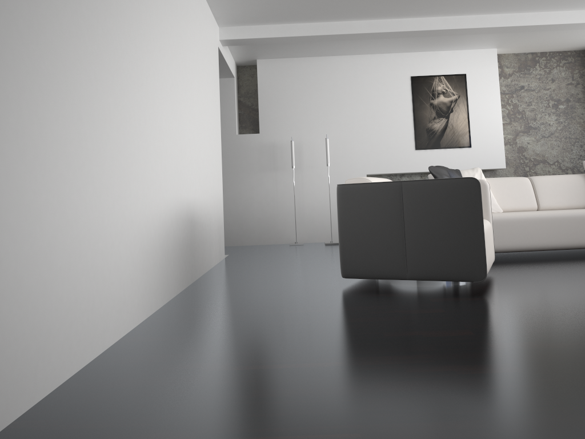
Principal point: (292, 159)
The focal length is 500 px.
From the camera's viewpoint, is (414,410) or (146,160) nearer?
(414,410)

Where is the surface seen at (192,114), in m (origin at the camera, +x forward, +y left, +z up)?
(3.94, 0.78, 0.35)

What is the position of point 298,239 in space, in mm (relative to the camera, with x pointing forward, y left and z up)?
(6650, -79, -1059)

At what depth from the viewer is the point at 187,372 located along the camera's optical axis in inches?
67.3

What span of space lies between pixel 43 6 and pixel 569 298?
2.73 m

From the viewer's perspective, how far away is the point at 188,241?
3584mm

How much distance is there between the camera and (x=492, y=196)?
4735 millimetres

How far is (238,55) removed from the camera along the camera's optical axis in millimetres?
6640

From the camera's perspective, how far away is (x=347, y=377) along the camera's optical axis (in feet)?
5.23

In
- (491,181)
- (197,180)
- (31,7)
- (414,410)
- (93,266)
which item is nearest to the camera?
(414,410)

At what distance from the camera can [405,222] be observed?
3112 millimetres

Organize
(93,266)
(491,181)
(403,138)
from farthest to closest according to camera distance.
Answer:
(403,138) → (491,181) → (93,266)

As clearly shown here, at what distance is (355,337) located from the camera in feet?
6.72

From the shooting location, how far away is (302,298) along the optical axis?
9.58ft

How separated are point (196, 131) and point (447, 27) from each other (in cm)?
311

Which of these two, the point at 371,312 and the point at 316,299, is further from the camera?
the point at 316,299

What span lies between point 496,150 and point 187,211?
469 centimetres

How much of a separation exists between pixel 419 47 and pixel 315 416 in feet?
19.5

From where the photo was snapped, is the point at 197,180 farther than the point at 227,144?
No

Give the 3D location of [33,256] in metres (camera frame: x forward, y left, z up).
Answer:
(1.51, 0.78, -0.29)

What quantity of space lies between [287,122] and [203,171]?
266cm

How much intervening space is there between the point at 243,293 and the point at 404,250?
1.03 m

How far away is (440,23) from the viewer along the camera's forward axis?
5.51 meters
